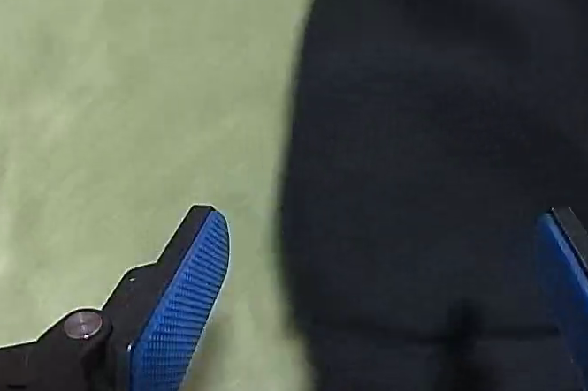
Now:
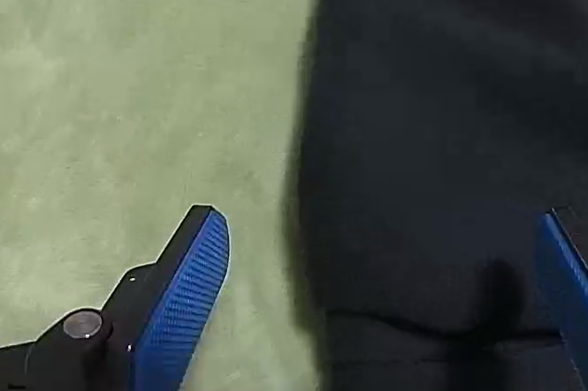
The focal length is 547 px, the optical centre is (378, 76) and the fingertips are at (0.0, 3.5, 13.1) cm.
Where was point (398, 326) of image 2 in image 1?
[383, 330]
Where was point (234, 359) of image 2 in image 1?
[234, 366]
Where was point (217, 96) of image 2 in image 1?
[217, 132]
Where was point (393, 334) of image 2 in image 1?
[378, 338]
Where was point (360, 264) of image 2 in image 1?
[347, 274]
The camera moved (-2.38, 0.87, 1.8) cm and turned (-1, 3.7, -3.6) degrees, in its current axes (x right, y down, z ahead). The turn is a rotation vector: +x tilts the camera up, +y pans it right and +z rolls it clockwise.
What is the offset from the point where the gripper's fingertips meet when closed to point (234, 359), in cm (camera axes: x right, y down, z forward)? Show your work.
In image 1: (234, 366)
Lens distortion: too large to triangulate
Estimated depth ≈ 14.9 cm
Right of the camera ≈ -4.5 cm
Down from the camera ≈ 8.8 cm
Offset = (right, down, depth) - fingertips = (-4.5, 8.8, 14.9) - (0.0, 3.5, 13.1) = (-4.5, 5.3, 1.8) cm
If I closed now, would that point be between the fingertips? no
